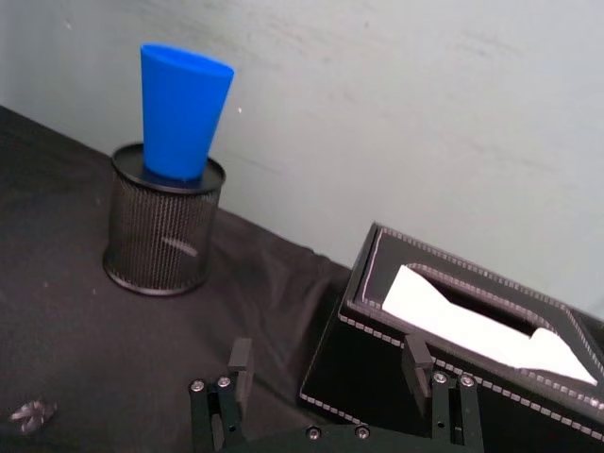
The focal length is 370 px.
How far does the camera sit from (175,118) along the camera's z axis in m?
0.24

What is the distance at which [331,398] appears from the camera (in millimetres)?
240

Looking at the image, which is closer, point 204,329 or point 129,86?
point 204,329

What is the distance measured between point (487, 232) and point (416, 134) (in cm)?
21.6

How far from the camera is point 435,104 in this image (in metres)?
0.60

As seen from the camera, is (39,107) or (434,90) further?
(39,107)

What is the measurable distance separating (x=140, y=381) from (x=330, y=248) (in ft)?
1.84

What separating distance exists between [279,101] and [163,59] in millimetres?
472

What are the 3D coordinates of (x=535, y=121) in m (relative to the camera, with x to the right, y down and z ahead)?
(0.361, -0.163, 0.568)

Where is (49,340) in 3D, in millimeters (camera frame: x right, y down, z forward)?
(-161, 73, 236)

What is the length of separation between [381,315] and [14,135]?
0.48 metres

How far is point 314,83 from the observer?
647 mm

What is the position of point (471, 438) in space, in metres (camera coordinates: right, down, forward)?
(0.053, 0.066, 0.114)

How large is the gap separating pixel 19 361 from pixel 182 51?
9.08 inches

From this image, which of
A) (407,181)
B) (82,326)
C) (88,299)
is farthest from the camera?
(407,181)

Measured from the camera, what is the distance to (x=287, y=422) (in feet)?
0.78

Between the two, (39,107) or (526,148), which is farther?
(39,107)

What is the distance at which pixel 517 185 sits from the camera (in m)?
0.61

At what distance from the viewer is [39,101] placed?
850mm

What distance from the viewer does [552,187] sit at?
0.60 meters

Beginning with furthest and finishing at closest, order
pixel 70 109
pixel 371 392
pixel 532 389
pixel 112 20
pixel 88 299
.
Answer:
pixel 70 109, pixel 112 20, pixel 88 299, pixel 371 392, pixel 532 389

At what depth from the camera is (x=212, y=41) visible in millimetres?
674

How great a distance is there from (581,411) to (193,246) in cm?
26.1
